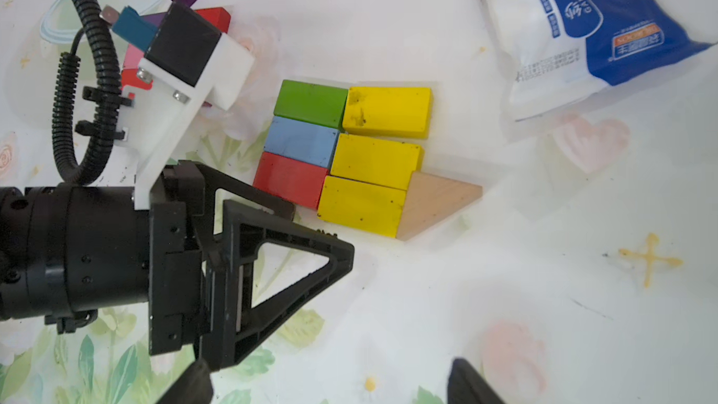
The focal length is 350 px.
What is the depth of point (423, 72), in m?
0.260
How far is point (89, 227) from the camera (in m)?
0.160
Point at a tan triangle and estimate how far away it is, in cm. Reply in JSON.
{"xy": [436, 195], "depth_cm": 22.4}
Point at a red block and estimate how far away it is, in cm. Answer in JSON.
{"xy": [293, 179], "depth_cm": 27.0}
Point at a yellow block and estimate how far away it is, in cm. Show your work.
Pixel: (390, 112)
Edges: (345, 108), (430, 113)
Apparent span = √((430 - 345)² + (113 - 108)²) = 85 px
Actual span ≈ 6.2 cm
Depth = focal length · actual span / apparent span = 350 · 6.2 / 85 = 25.5 cm
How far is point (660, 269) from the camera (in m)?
0.186
